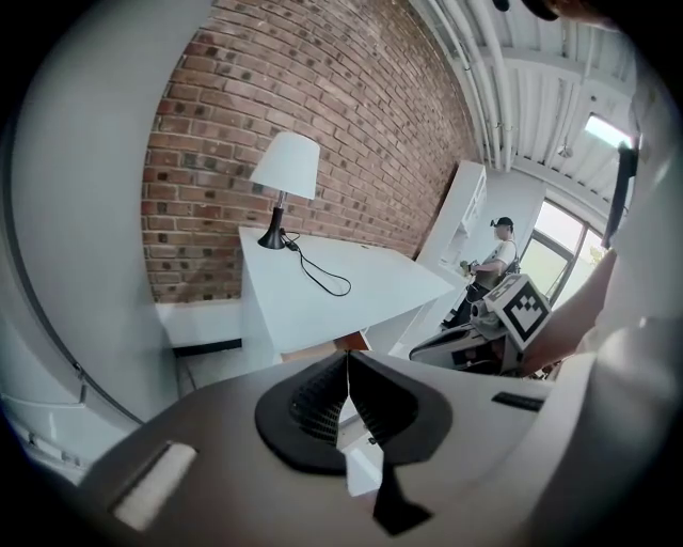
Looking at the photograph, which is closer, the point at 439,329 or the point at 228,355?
the point at 228,355

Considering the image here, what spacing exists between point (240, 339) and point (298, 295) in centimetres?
79.7

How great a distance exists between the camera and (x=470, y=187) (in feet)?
4.365

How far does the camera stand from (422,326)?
1752 millimetres

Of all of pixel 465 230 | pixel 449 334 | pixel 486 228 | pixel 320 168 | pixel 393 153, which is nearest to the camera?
pixel 449 334

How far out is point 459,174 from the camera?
1.388m

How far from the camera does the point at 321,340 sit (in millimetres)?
279

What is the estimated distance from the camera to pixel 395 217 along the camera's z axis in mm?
1253

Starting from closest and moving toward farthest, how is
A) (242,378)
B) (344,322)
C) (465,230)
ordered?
(242,378) < (344,322) < (465,230)

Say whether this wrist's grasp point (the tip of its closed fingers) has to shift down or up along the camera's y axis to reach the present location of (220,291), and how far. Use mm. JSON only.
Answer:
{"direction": "down", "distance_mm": 40}

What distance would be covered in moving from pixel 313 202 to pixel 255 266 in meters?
0.515

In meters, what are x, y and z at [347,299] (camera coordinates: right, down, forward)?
(0.007, 0.073, 0.429)

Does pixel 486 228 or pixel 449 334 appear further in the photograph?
pixel 486 228

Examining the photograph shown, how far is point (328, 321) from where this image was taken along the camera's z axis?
32.7 cm

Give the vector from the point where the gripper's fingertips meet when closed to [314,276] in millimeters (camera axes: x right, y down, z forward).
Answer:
(-99, -43, 365)

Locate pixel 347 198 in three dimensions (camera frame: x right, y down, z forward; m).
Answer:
(0.015, -0.435, 0.889)

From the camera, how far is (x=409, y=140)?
90.6 cm

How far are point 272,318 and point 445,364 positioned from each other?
0.932 ft

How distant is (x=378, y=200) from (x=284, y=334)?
3.442 feet

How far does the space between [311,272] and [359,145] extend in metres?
0.756

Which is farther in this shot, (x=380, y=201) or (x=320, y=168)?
(x=380, y=201)

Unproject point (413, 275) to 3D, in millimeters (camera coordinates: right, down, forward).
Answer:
(411, 14, 919)

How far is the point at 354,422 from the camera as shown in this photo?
1.196ft

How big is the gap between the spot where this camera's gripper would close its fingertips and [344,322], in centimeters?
23.8

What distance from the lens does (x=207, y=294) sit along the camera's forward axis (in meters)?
0.655

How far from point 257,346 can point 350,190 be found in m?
0.885

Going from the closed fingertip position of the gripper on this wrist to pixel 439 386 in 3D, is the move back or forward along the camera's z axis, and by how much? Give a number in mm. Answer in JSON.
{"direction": "back", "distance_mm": 58}
